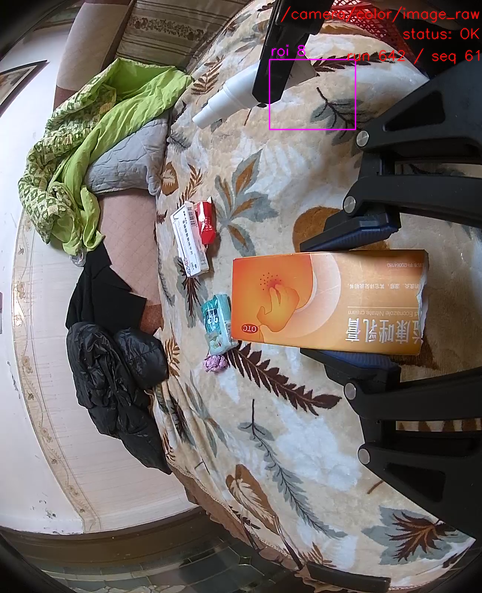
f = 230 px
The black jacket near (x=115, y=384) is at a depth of 0.507 metres.
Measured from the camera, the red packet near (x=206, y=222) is 0.308 metres away.
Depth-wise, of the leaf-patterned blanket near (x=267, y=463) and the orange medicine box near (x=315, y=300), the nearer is the orange medicine box.
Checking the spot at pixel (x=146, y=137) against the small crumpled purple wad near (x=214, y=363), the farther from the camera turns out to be the spot at pixel (x=146, y=137).
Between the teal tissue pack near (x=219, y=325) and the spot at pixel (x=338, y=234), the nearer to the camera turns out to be the spot at pixel (x=338, y=234).
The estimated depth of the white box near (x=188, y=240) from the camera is 0.326 metres.
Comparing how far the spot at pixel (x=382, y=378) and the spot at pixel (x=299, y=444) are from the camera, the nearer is the spot at pixel (x=382, y=378).
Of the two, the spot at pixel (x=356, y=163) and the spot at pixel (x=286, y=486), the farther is the spot at pixel (x=286, y=486).
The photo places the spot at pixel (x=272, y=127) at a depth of 0.217 metres.
